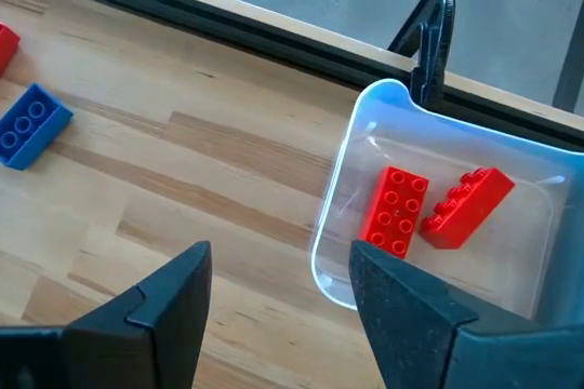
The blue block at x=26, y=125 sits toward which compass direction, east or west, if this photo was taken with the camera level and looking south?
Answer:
east
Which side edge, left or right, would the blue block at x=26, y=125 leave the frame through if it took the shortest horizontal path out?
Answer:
left
